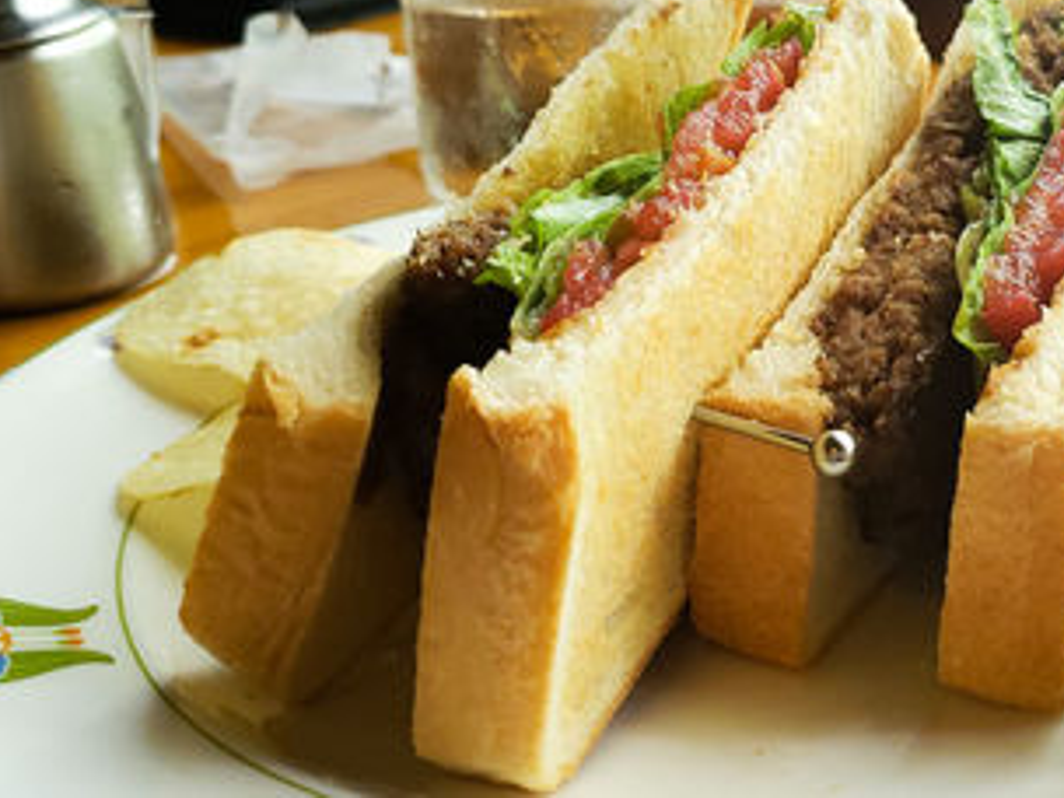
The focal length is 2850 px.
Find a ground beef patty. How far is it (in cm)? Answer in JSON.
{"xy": [922, 299], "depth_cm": 38.0}
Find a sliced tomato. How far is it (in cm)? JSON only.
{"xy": [1058, 204], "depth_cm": 39.3}
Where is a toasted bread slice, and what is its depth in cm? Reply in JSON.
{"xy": [624, 425], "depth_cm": 34.5}
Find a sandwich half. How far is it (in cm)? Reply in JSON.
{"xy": [330, 390], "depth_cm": 34.6}
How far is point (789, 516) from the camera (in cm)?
35.1
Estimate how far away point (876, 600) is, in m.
0.369
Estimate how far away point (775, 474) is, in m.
0.350
